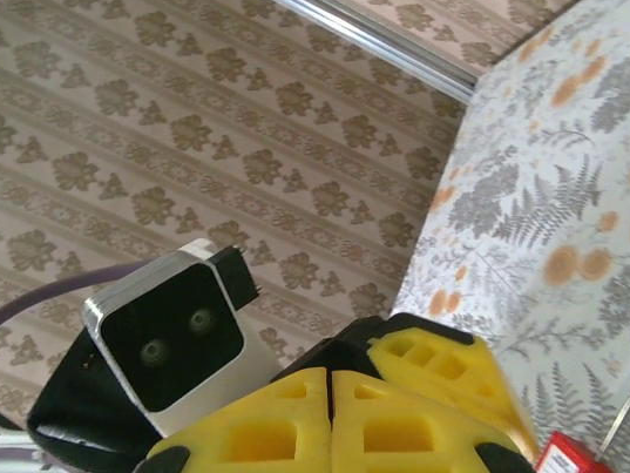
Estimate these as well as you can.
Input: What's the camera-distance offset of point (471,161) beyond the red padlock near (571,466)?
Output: Roughly 40.1 centimetres
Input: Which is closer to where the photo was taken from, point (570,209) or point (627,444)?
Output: Point (627,444)
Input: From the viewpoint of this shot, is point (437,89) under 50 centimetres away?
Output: No
